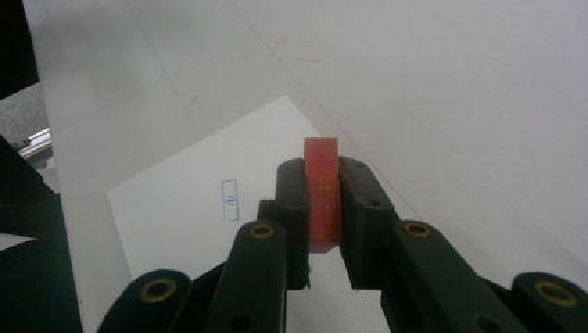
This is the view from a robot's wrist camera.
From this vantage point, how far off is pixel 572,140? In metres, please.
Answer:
around 0.196 m
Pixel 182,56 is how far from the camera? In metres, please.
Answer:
around 0.280 m
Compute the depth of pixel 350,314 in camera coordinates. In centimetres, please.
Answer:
around 15.9 cm
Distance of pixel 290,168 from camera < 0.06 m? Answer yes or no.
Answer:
no
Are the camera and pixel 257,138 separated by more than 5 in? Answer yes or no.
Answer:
yes
